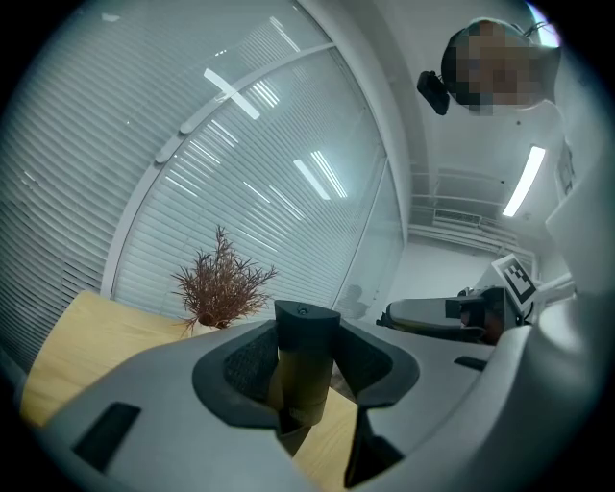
Measured from the camera, the remote control seen at (306, 323) is 0.090m away.
Checking pixel (391, 263) against pixel (246, 183), the farther from the camera turns out to be pixel (391, 263).
Of pixel (341, 291) and pixel (325, 243), nearest the camera position is pixel (325, 243).
Measured from the camera, the farther of pixel (205, 319) and pixel (414, 255) is pixel (414, 255).
The estimated depth of pixel (299, 137) from the camera is 0.522m.
